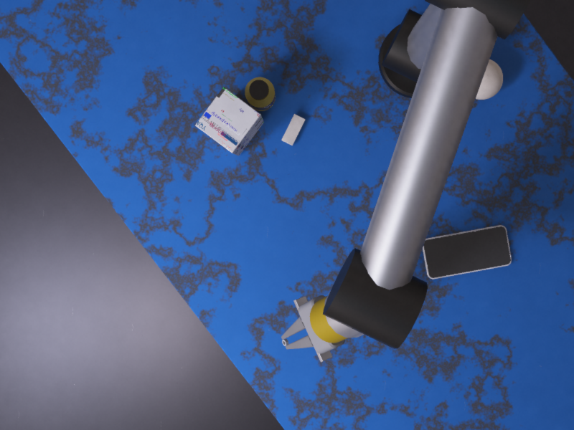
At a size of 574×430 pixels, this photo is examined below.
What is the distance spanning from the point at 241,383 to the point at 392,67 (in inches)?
44.37

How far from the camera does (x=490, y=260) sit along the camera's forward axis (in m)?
1.537

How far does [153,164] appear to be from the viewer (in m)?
1.539

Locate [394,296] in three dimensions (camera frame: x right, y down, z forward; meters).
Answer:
(0.134, 0.102, 1.157)

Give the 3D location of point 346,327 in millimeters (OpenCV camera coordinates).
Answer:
(78, 148, 1217)

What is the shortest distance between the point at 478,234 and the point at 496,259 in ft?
0.165

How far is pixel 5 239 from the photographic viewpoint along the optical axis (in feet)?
7.500

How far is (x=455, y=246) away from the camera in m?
1.536

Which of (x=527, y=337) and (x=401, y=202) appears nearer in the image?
(x=401, y=202)

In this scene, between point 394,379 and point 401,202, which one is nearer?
point 401,202

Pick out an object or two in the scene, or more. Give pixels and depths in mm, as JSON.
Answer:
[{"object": "phone", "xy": [466, 251], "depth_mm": 1537}, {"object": "block", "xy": [293, 130], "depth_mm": 1523}]

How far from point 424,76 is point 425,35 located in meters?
0.183

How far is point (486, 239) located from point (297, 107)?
38.1 cm

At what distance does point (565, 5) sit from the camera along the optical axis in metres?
2.263

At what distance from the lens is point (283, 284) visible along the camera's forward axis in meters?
1.547

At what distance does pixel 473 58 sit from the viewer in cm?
107.7

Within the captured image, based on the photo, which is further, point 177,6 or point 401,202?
point 177,6

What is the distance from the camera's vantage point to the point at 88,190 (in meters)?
2.281
